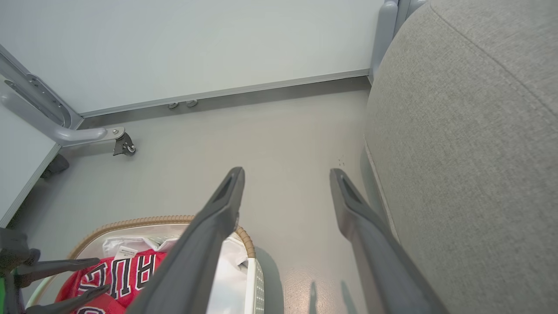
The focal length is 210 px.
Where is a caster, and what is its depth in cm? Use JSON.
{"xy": [124, 147], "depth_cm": 60.1}
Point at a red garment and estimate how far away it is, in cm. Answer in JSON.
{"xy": [132, 271], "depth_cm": 30.3}
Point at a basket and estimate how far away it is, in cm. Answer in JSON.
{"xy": [159, 228], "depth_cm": 33.6}
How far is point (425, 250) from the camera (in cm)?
20.6
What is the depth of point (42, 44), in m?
0.504
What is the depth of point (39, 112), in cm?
54.1
